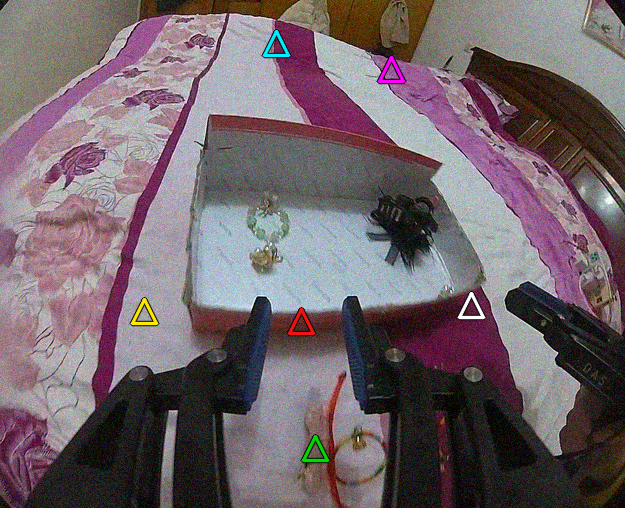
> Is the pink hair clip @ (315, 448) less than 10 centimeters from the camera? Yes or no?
no
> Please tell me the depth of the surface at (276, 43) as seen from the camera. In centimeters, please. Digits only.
76.5
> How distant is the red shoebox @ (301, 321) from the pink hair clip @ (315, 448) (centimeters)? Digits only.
9.0
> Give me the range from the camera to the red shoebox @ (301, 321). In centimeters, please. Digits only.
16.8
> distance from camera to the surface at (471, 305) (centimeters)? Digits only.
26.4
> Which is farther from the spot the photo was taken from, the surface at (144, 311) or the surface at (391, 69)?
surface at (391, 69)
